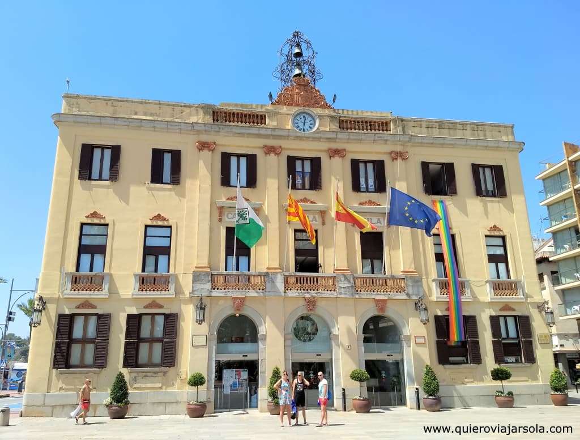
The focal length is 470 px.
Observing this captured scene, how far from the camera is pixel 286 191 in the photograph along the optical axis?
24766mm

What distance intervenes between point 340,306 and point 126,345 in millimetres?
10014

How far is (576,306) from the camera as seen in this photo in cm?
3919

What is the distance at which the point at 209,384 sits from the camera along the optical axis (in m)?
21.2

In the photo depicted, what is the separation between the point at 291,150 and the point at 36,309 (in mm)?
14387

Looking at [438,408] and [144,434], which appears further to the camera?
[438,408]

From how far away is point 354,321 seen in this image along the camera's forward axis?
22.9 m

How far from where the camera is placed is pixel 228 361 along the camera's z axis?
22094 millimetres

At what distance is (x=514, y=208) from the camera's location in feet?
86.8

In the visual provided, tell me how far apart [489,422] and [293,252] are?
11.2 metres

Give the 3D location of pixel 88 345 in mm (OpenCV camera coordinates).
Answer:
(-8978, 5566, 21047)

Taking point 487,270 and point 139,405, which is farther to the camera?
point 487,270

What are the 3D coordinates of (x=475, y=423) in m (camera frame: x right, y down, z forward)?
(6.63, 7.26, 16.91)

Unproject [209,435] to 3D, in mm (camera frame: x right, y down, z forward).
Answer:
(-2526, 6735, 14812)

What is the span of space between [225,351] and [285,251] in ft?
18.4

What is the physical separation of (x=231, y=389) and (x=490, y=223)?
53.0 feet

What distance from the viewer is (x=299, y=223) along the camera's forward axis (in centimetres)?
2425

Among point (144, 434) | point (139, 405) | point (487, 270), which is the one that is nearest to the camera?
point (144, 434)

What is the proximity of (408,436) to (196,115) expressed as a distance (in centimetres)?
1829

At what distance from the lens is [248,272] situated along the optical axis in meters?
22.7

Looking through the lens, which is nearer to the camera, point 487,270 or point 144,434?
point 144,434

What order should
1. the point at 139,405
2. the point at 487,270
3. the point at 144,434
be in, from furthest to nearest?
the point at 487,270
the point at 139,405
the point at 144,434

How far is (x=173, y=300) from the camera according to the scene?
22062 mm
